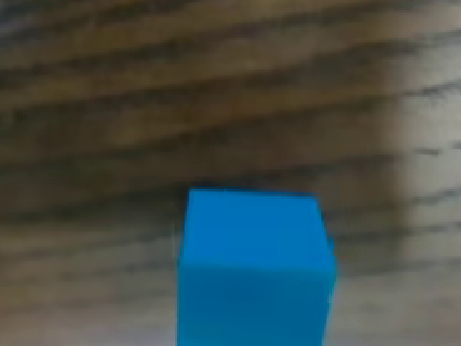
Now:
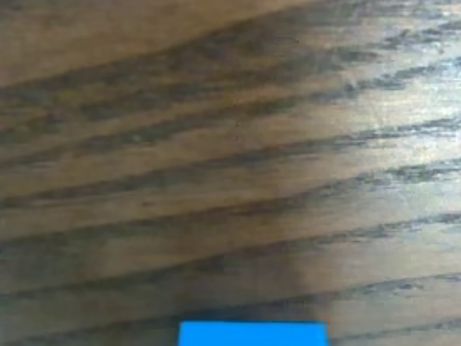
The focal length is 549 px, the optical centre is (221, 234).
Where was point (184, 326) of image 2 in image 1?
[192, 193]
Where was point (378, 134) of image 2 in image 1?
[361, 7]
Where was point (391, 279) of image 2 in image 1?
[374, 153]
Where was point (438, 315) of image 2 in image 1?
[416, 189]
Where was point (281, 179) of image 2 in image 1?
[278, 52]
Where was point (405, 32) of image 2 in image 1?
out of view
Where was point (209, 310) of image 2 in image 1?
[212, 180]
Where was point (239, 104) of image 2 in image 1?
out of view
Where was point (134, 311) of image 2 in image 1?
[145, 181]
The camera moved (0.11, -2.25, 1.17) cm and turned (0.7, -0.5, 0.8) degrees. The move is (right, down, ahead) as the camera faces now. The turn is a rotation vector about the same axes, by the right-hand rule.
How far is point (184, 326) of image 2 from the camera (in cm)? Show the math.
Match in image 1: (192, 193)
Lens distortion: small
With the camera's turn undone = (192, 193) rotated by (-0.7, 0.5, -0.8) degrees = (196, 200)
Disparity in y = 200 - 326 = -126 px
Pixels from centre = 200 - 234 = -34 px
Depth = (focal length · move down - pixels from centre · move ahead) / disparity = (549 · (-2.25) - (-34) · 1.17) / (-126) = (-1235.25 - (-39.78)) / (-126) = -1195.47 / (-126) = 9.5 cm
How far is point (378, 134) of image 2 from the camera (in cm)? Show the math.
Match in image 1: (361, 7)
Lens distortion: small
With the camera's turn undone = (361, 7) rotated by (-0.7, 0.5, -0.8) degrees = (362, 12)
Disparity in y = 12 - 134 = -122 px
Pixels from centre = 12 - 234 = -222 px
Depth = (focal length · move down - pixels from centre · move ahead) / disparity = (549 · (-2.25) - (-222) · 1.17) / (-122) = (-1235.25 - (-259.74)) / (-122) = -975.51 / (-122) = 8.0 cm
